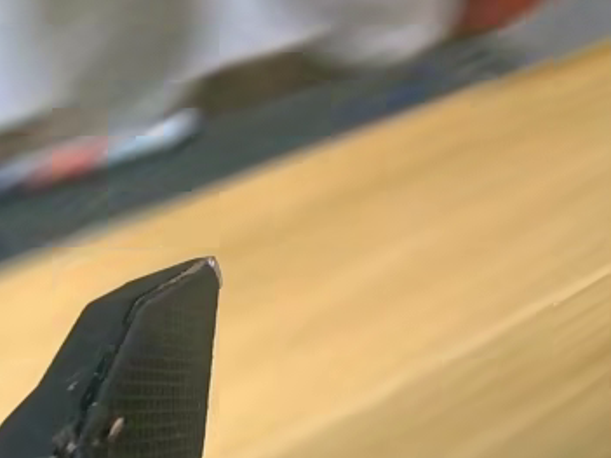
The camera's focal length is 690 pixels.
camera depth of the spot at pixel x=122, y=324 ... 0.080 m
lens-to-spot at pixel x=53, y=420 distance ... 0.068 m
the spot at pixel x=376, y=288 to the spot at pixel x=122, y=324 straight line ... 0.183 m
